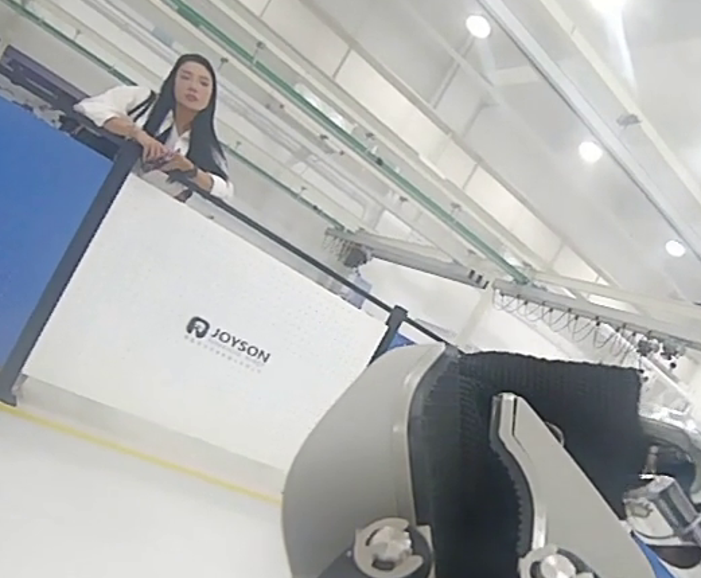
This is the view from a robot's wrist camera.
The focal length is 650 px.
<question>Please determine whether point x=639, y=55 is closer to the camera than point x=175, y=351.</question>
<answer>no</answer>
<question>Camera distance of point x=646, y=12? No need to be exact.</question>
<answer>489 cm</answer>
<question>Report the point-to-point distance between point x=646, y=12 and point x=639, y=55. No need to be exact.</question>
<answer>41 cm</answer>
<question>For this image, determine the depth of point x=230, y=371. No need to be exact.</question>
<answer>322 cm</answer>
